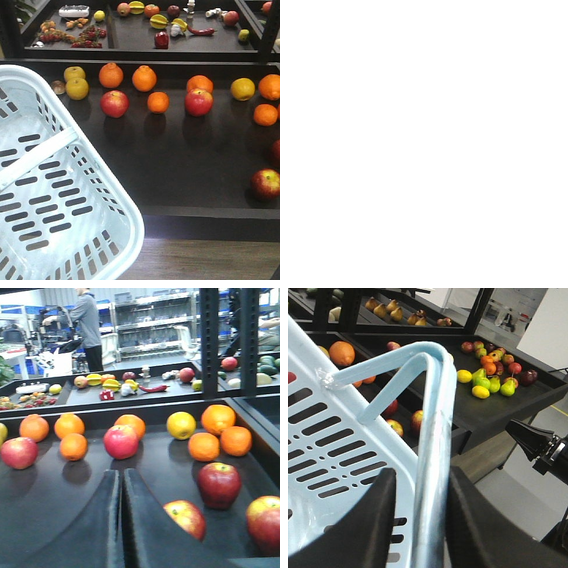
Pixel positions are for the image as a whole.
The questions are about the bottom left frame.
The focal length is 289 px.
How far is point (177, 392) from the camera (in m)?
1.386
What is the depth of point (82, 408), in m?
1.148
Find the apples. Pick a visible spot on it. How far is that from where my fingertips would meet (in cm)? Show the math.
Where the fingertips would meet: pixel (119, 492), depth ≈ 12.0 cm
Apples: pixel (219, 485), depth ≈ 51.8 cm
Forward = object depth − fingertip depth = 51.8 − 12.0 = 39.8 cm
Right of the fingertips ≈ 17.8 cm
Down from the fingertips ≈ 8.6 cm
Total distance = √(forward² + right² + down²) = √(39.8² + 17.8² + 8.6²) = 44.4 cm
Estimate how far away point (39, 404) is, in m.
1.442
